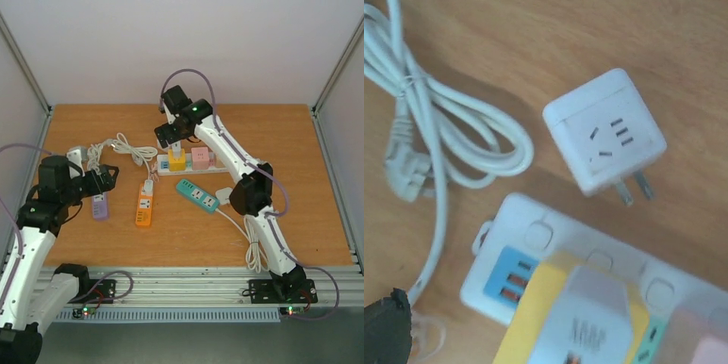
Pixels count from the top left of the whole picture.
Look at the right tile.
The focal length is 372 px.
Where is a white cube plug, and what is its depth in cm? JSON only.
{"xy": [602, 146], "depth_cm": 21.2}
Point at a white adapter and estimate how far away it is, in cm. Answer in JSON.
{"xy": [591, 342], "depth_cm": 11.9}
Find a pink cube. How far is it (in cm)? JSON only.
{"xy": [704, 361], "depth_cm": 16.8}
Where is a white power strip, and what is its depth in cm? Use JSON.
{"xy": [492, 286], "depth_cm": 23.3}
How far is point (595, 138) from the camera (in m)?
0.212
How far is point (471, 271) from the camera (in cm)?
23.6
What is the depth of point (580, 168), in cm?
21.2
